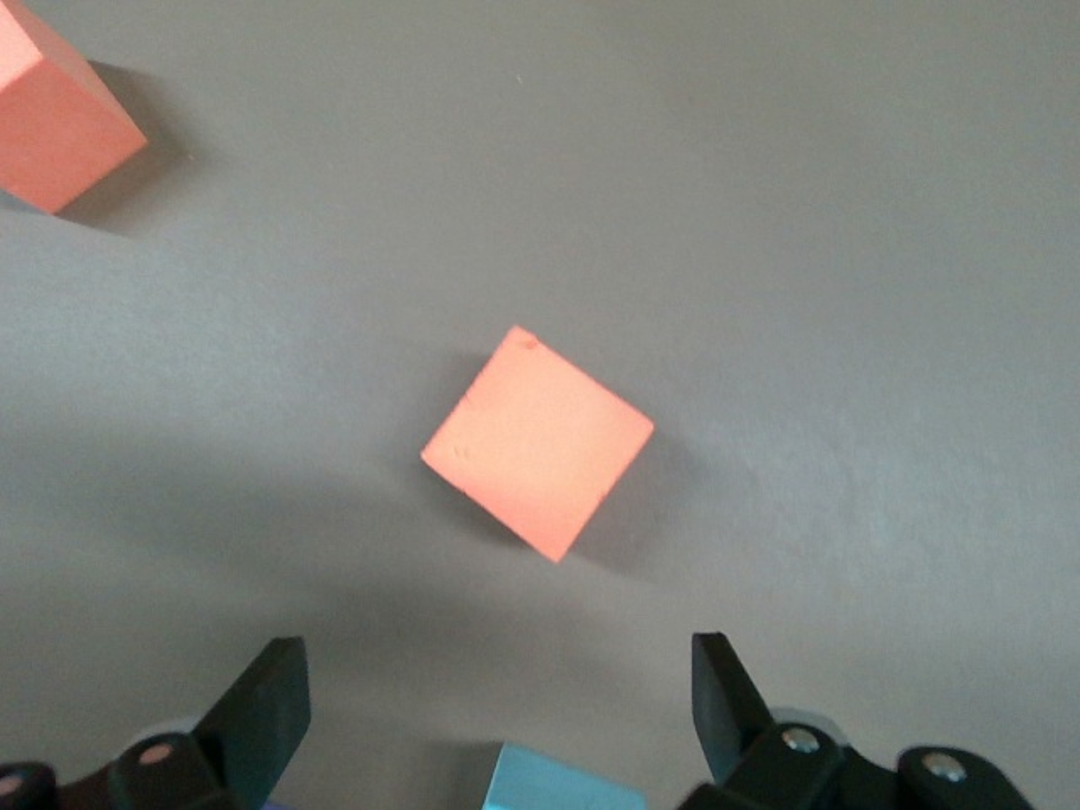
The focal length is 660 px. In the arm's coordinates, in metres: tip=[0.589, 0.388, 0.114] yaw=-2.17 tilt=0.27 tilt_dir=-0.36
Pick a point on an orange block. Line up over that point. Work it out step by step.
Orange block: pixel (537, 439)
Where the gripper would land: (535, 587)
Error right in the image ≈ 0.007 m
Error up in the image ≈ 0.058 m
Image right, in the arm's axes = (cos(yaw), sin(yaw)) = (cos(-2.17), sin(-2.17)) = (-0.564, -0.826)
Image up, in the arm's axes = (-sin(yaw), cos(yaw)) = (0.826, -0.564)
Move = error right × image right + error up × image up = 0.007 × (-0.564, -0.826) + 0.058 × (0.826, -0.564) = (0.044, -0.038) m
New position = tip + move = (0.589, 0.388) + (0.044, -0.038) = (0.633, 0.350) m
Length of the move = √(0.044² + (-0.038)²) = 0.058 m
Lined up already (within 0.02 m)? 0.058 ≥ 0.02, so no
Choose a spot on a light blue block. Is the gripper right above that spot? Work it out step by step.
Light blue block: pixel (530, 780)
Where the gripper would land: (535, 587)
Error right in the image ≈ -0.001 m
Error up in the image ≈ -0.071 m
Image right, in the arm's axes = (cos(yaw), sin(yaw)) = (cos(-2.17), sin(-2.17)) = (-0.564, -0.826)
Image up, in the arm's axes = (-sin(yaw), cos(yaw)) = (0.826, -0.564)
Move = error right × image right + error up × image up = -0.001 × (-0.564, -0.826) + (-0.071) × (0.826, -0.564) = (-0.058, 0.041) m
New position = tip + move = (0.589, 0.388) + (-0.058, 0.041) = (0.531, 0.429) m
Length of the move = √((-0.058)² + 0.041²) = 0.071 m
Lined up (within 0.02 m)? 0.071 ≥ 0.02, so no
